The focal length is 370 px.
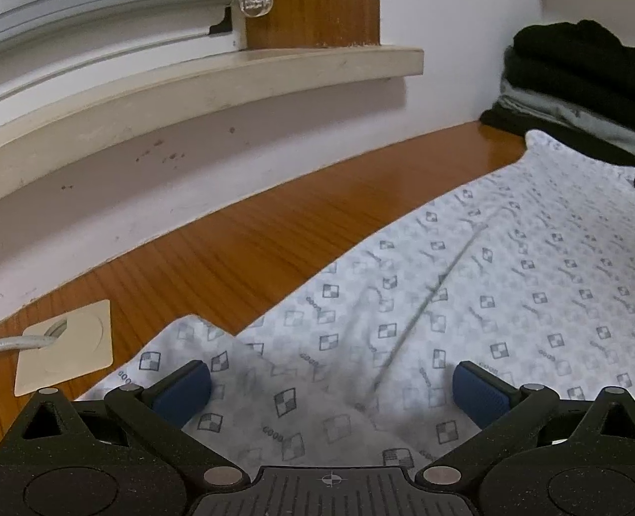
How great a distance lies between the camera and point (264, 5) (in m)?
0.276

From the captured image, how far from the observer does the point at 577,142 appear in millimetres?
426

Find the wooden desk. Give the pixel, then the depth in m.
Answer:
(274,229), 0.263 m

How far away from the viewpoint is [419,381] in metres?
0.149

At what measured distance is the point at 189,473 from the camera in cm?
6.1

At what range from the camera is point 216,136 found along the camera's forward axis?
0.868ft

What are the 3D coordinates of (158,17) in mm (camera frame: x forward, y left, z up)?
(263, 143, 216)

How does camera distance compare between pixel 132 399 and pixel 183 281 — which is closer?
pixel 132 399

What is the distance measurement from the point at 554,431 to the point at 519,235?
0.196 metres

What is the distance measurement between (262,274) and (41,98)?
238 mm

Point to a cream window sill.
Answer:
(174, 89)

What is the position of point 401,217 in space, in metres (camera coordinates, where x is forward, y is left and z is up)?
(0.259, -0.059, 0.029)

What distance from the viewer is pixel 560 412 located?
2.93 inches

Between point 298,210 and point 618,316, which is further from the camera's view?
point 298,210

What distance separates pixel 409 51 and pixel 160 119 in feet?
0.790

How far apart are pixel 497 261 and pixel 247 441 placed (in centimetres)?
17.9

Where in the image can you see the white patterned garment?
(499,293)

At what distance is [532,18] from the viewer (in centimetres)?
53.7

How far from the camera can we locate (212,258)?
0.236m

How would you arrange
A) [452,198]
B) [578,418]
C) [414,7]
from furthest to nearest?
[414,7] > [452,198] > [578,418]

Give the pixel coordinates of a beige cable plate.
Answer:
(67, 346)
